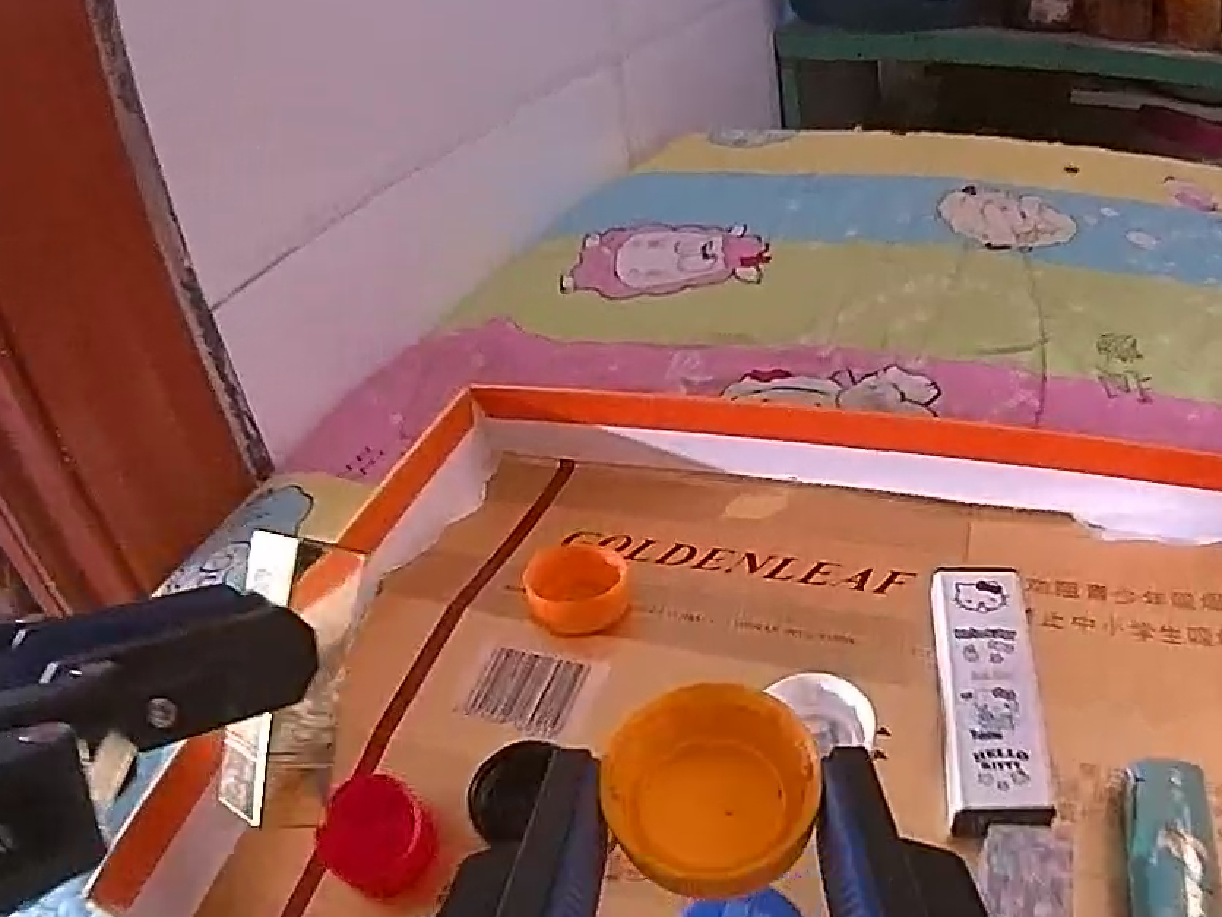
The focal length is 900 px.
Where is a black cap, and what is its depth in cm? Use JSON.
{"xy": [510, 787], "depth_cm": 21.1}
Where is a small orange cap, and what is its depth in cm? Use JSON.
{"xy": [576, 585], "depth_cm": 27.0}
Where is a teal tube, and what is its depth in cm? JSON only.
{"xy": [1168, 875], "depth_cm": 17.5}
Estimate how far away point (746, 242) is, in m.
0.49
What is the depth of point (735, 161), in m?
0.62
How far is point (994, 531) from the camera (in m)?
0.28
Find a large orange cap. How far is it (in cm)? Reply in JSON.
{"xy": [715, 787], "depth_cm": 11.9}
